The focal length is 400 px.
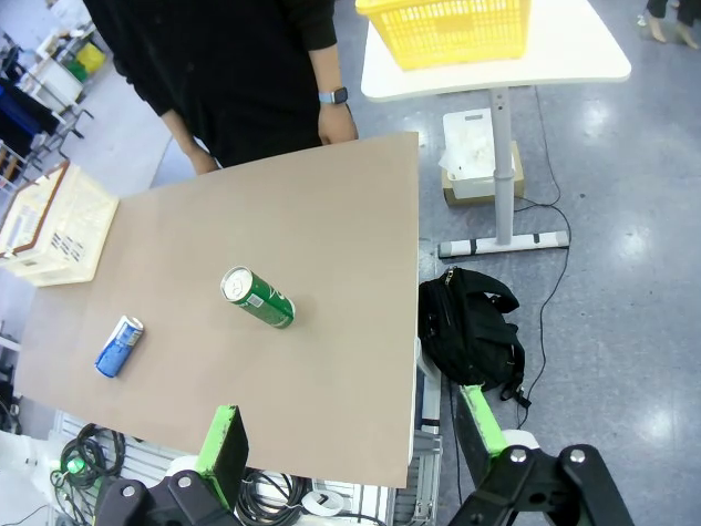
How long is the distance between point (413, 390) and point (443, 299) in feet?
1.959

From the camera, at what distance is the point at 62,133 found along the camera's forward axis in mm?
3708

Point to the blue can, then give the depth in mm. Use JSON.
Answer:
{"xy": [117, 346], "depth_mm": 698}

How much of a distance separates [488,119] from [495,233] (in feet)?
1.655

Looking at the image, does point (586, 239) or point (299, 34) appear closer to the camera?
point (299, 34)

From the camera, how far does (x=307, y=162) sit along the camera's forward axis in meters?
0.781

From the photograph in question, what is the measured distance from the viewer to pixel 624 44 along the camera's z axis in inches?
68.10

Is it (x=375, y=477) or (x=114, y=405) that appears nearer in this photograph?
(x=375, y=477)

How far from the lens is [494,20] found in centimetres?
63.6

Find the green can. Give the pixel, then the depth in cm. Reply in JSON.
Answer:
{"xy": [258, 298], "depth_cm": 54.2}

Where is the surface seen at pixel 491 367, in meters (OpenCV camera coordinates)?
(0.410, 0.302, 1.086)

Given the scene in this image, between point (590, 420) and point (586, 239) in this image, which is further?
point (586, 239)

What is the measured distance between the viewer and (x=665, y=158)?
1.383 m

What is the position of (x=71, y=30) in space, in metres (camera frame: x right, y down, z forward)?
(-4.790, -4.018, 4.767)

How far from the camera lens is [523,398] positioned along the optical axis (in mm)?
1212

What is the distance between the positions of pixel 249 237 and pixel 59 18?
7395 millimetres

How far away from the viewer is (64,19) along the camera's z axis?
15.050ft

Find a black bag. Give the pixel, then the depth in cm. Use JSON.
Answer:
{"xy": [472, 326], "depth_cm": 104.8}

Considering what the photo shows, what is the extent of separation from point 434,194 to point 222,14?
1244 millimetres

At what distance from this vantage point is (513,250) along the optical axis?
4.802 ft
